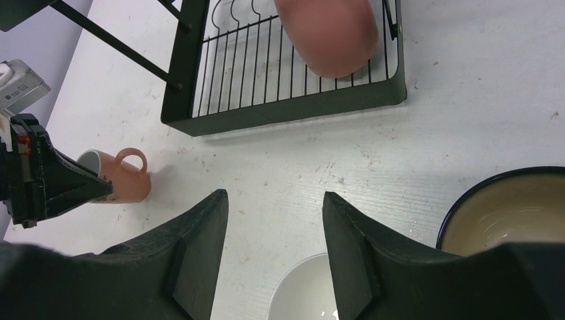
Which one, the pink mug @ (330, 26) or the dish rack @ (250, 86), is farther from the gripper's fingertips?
The dish rack.
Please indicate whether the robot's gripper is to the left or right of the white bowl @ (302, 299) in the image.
Left.
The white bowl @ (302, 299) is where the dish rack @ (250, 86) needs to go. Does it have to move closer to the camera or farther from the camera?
Closer.
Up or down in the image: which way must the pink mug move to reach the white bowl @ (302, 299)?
Down.
